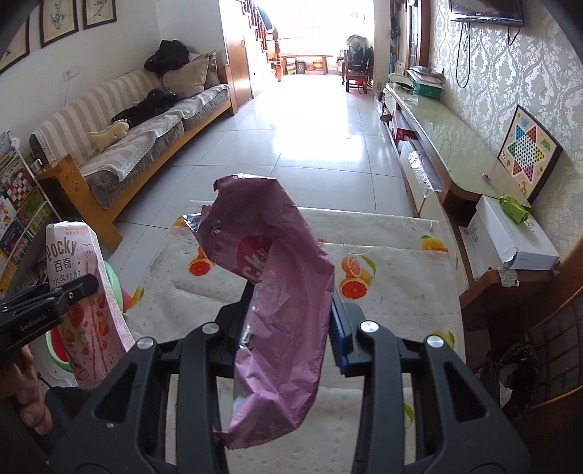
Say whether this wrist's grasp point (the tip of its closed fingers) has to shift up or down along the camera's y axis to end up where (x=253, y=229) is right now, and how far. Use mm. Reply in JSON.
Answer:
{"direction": "up", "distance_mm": 36}

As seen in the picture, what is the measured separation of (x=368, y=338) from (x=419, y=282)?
286mm

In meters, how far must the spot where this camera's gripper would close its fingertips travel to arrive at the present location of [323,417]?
0.194

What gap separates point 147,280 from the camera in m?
0.329

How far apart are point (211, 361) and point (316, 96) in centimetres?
298.4

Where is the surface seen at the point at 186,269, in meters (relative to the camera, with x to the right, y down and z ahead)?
(-0.174, 0.069, 0.345)

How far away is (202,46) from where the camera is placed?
1.611 metres

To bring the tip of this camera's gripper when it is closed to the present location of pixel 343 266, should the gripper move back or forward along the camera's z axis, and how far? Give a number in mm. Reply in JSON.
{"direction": "forward", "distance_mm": 202}

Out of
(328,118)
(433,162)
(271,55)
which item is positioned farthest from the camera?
(271,55)

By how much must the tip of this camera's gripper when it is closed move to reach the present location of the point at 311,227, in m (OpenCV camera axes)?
(0.037, -0.038, 0.260)

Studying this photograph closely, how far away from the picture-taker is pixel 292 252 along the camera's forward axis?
0.335ft

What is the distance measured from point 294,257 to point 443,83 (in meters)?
1.850

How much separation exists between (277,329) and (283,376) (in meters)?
0.019

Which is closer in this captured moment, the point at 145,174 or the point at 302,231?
the point at 302,231

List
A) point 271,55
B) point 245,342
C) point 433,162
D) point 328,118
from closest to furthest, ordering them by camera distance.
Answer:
point 245,342, point 433,162, point 328,118, point 271,55

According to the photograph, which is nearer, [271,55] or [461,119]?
[461,119]

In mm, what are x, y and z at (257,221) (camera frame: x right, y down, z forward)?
(-16, -3, 110)

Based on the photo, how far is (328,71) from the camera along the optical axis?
3.799 m

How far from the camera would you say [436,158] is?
67.5 centimetres

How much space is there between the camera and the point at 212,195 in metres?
1.195

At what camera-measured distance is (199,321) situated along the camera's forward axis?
0.926 feet

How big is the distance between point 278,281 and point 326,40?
16.204 ft

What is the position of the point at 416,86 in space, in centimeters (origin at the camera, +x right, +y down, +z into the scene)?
(97.3, -109.4, 126.5)

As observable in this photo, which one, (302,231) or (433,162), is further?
(433,162)

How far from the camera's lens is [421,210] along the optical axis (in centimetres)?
85.6

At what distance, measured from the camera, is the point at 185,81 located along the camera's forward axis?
154.1cm

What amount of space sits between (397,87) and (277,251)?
1.842 m
